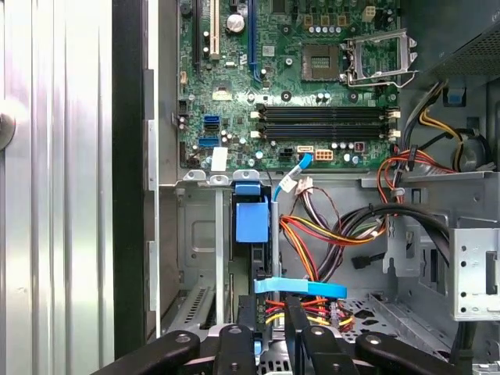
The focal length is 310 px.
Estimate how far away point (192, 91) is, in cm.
34.2
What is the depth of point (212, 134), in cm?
34.1
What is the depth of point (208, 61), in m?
0.34
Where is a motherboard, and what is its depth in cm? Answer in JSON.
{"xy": [280, 83], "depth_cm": 34.2}
